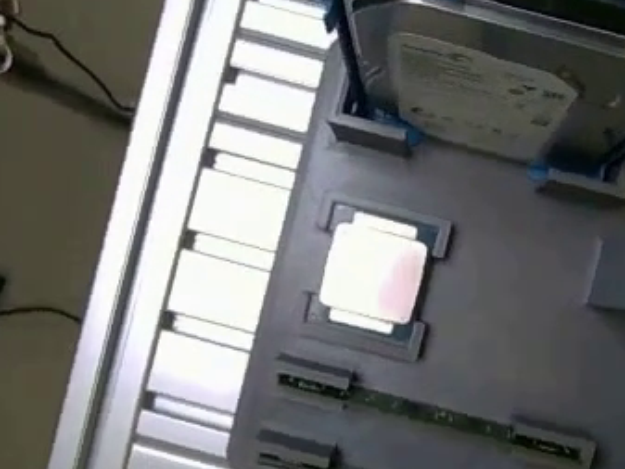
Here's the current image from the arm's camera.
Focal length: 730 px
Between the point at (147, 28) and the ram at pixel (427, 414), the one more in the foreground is the ram at pixel (427, 414).
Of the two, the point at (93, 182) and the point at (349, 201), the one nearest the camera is the point at (349, 201).
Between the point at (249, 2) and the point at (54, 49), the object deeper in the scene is the point at (54, 49).
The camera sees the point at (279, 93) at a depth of 35.6 cm.
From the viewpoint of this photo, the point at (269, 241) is 34.9 cm away.
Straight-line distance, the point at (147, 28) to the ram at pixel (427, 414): 107.6 cm.
